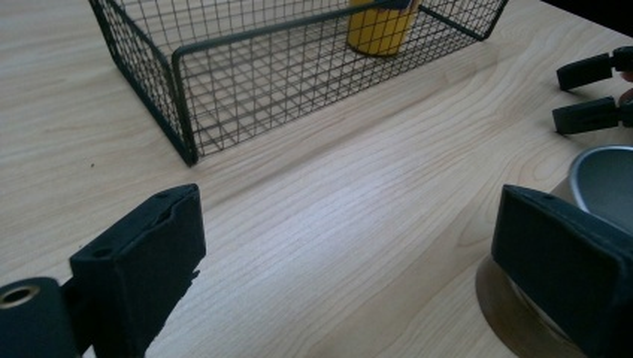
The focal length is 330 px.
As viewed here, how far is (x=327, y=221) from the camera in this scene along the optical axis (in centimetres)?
19.7

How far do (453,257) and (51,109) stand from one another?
29.3 centimetres

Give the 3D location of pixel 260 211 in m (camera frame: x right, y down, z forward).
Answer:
(-0.034, 0.019, 0.197)

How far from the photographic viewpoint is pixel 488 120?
28.3cm

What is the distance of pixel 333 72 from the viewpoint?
11.90 inches

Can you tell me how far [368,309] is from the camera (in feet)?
0.545

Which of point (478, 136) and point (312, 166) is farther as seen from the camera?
point (478, 136)

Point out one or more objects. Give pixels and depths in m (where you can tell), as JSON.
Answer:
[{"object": "yellow cup", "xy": [379, 29], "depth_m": 0.303}, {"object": "table", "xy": [357, 194], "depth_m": 0.213}, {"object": "steel cup", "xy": [608, 175], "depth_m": 0.145}, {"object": "wire basket", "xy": [223, 82]}]

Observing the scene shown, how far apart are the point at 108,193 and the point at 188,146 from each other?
5.4cm

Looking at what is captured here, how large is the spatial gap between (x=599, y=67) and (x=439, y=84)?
0.151m

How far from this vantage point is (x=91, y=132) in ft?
0.734

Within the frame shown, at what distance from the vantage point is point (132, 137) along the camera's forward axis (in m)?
0.224

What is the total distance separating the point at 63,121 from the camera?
0.227m

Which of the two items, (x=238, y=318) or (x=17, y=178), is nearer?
(x=238, y=318)

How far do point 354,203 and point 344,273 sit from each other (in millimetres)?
49

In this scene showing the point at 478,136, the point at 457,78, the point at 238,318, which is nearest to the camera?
the point at 238,318

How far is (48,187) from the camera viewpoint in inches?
7.54

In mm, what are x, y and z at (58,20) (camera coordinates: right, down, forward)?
(-251, -155, 313)
